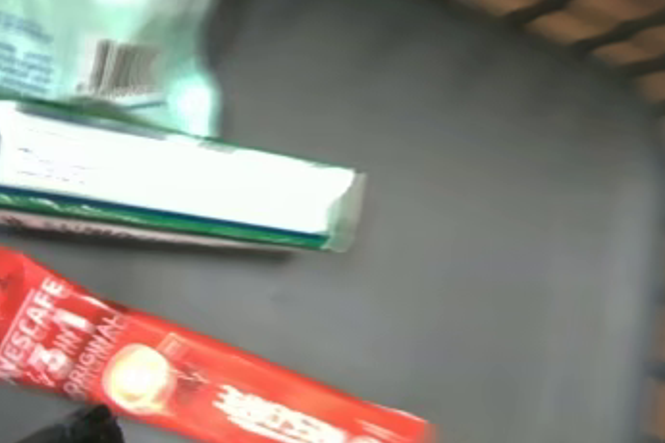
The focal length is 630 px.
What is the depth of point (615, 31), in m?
0.25
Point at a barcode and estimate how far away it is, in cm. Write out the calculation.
Position in the image: (122, 78)
Edges: (118, 43), (118, 97)
Apparent span = 97 - 43 = 54 px
True span ≈ 1.4 cm
Distance from the camera = focal length · true span / apparent span = 630 · 1.4 / 54 = 16.3 cm
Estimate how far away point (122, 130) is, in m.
0.16
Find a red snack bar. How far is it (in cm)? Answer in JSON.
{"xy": [24, 328], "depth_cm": 17.6}
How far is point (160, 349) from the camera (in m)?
0.19
